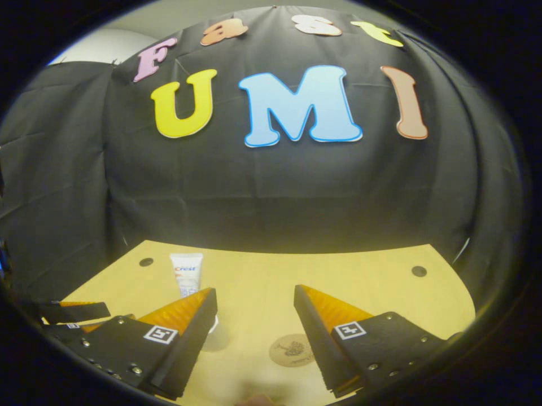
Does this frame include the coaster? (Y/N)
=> Y
